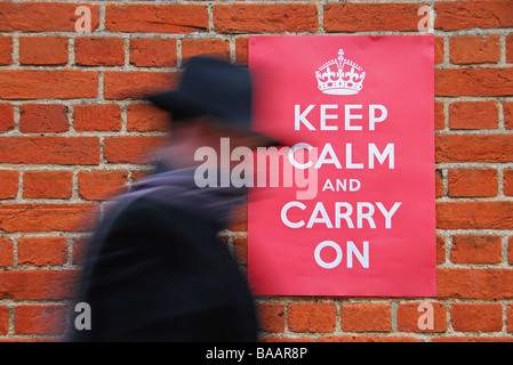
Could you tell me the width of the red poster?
roughly 0.40 metres
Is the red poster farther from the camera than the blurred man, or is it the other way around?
The red poster is further.
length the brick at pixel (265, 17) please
I'd say 0.24 metres.
